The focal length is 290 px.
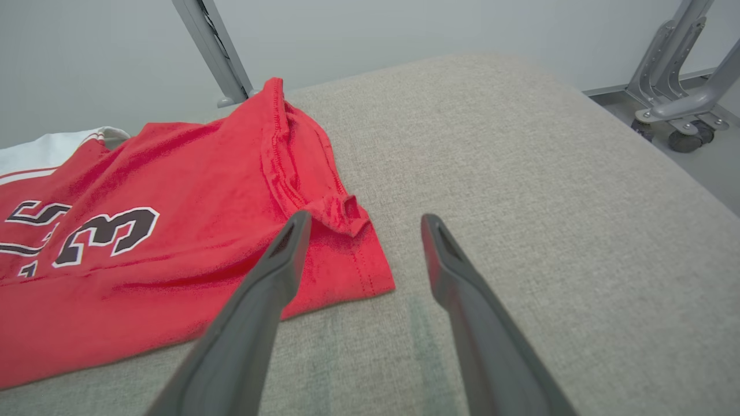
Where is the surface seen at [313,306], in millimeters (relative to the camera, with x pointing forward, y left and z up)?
(158, 31, -57)

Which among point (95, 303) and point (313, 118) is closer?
point (95, 303)

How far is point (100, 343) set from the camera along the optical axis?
0.507 feet

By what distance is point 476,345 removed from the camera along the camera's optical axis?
0.06m

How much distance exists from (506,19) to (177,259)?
0.70 metres

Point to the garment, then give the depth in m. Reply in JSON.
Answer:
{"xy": [173, 231], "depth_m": 0.198}

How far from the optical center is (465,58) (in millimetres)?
346

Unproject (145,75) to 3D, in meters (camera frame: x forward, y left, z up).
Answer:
(0.538, 0.435, 0.250)

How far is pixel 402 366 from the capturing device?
13.9cm

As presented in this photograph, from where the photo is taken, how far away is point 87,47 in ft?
1.58

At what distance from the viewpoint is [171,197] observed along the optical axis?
0.731 feet

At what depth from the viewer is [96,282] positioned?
6.83 inches

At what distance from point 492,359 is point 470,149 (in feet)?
0.64

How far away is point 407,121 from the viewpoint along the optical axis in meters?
0.26

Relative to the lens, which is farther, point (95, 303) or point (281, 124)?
point (281, 124)

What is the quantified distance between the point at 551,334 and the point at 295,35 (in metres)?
0.60

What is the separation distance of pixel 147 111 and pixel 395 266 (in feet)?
2.23
